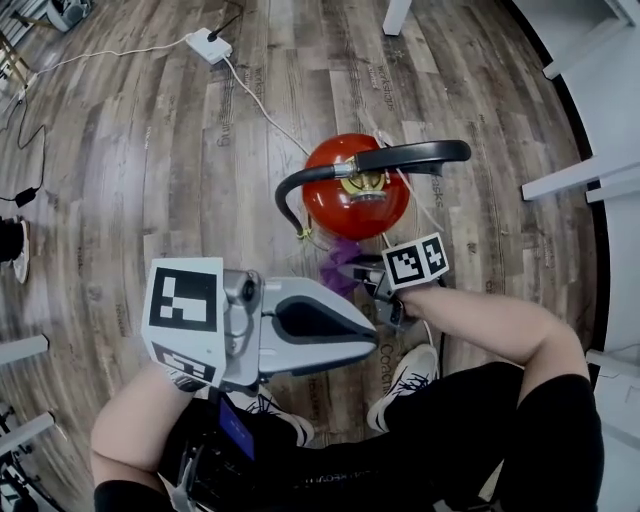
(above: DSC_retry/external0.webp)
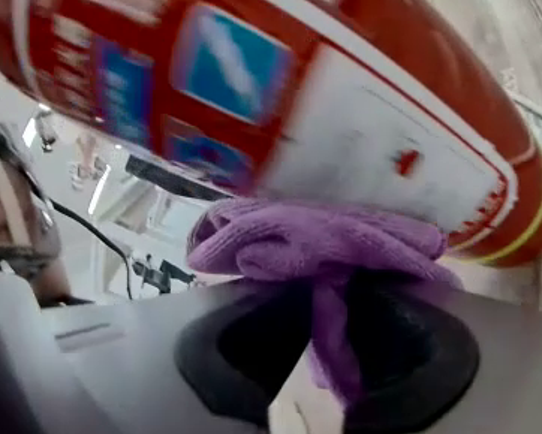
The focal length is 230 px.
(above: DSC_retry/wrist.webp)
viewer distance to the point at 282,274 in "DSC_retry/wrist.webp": 99 millimetres.
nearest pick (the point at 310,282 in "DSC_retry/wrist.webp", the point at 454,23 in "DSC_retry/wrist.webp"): The point at 310,282 in "DSC_retry/wrist.webp".
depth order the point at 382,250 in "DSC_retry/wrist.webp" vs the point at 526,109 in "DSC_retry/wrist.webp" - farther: The point at 526,109 in "DSC_retry/wrist.webp".
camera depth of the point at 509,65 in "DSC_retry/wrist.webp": 122 millimetres.
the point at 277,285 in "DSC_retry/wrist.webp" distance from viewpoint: 95 millimetres.
